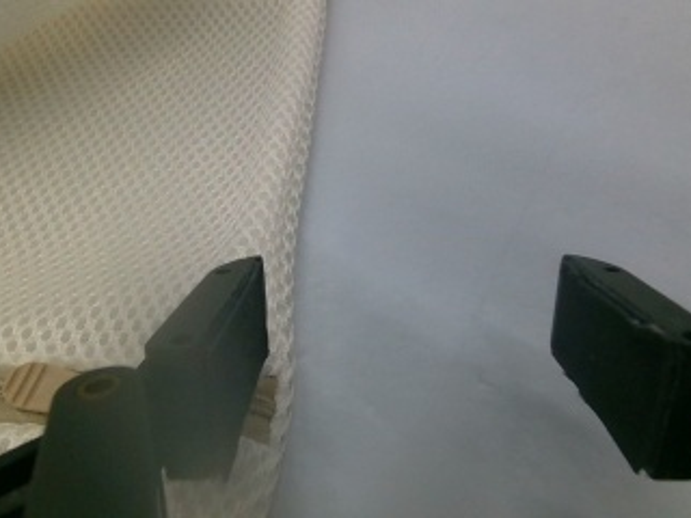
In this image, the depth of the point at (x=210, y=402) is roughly 2.6 in.
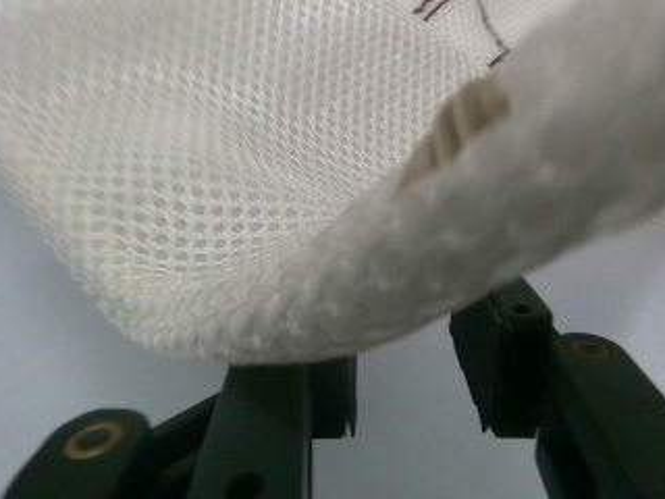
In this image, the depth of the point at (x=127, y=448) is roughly 2.3 in.
